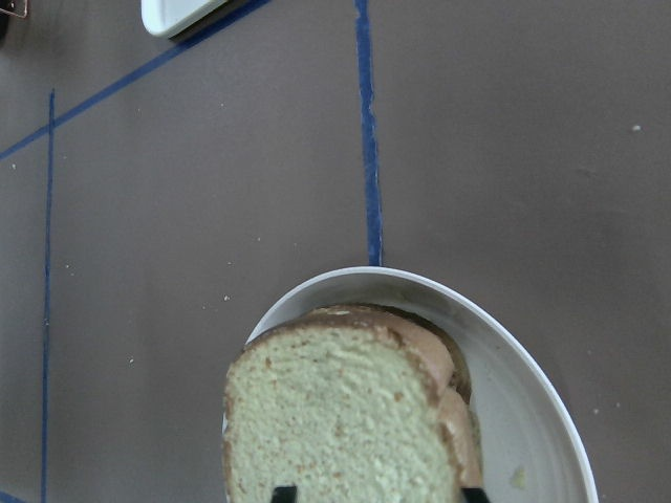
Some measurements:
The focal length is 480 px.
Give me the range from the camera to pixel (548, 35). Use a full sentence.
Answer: The range from the camera to pixel (548, 35) is 21.7 centimeters.
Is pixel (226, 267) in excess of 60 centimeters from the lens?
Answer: No
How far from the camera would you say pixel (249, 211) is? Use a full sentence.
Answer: Looking through the camera, pixel (249, 211) is about 32.8 centimeters away.
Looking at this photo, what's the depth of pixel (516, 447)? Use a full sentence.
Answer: The distance from the camera to pixel (516, 447) is 20.3 centimeters.
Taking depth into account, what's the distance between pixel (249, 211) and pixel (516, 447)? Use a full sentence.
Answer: The segment joining pixel (249, 211) and pixel (516, 447) has a length of 21.4 centimeters.
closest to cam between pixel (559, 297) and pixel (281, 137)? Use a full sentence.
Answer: In this photo, of pixel (559, 297) and pixel (281, 137), the one closer to the camera is pixel (559, 297).
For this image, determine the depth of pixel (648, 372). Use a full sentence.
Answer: The estimated depth of pixel (648, 372) from the camera is 18.7 centimeters.
